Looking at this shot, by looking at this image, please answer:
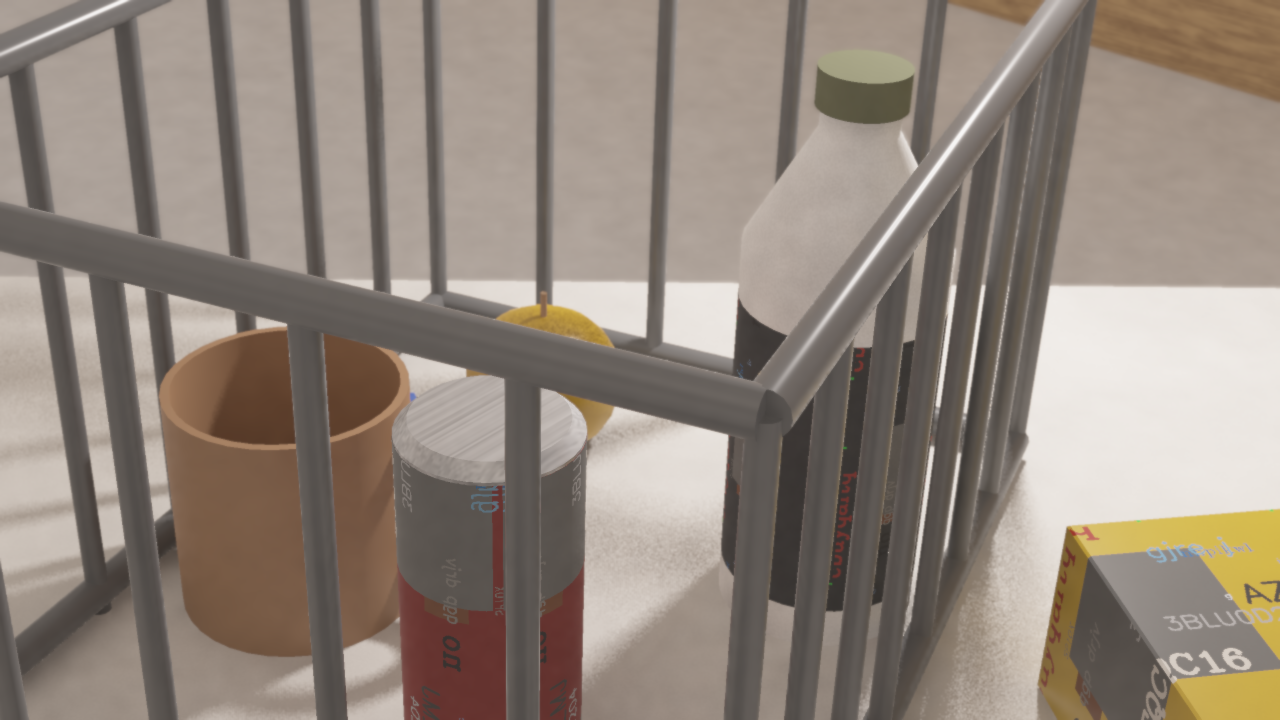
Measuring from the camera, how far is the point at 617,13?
125.73 inches

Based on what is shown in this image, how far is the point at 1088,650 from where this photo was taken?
21.65 inches

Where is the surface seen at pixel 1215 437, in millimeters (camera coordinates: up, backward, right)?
(-33, -738, 242)

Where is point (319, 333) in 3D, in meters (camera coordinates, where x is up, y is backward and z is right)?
(0.006, -0.385, -0.070)

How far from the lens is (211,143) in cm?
260.9

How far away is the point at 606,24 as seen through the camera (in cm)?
313.8

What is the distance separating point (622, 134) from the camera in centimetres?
269.1

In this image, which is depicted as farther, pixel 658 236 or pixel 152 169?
pixel 658 236

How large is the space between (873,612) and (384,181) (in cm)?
27.3

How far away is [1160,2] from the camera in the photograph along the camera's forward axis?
117.94 inches

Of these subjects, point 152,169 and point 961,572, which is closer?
point 152,169

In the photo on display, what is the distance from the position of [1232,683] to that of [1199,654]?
0.014m

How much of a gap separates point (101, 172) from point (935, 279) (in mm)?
2210

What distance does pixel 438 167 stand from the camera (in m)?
0.769

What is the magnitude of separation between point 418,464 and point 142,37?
272.1 centimetres

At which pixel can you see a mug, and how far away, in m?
[260,494], 0.562 m

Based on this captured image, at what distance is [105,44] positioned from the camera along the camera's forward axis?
2964mm

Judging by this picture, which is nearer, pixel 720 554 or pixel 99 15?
pixel 99 15
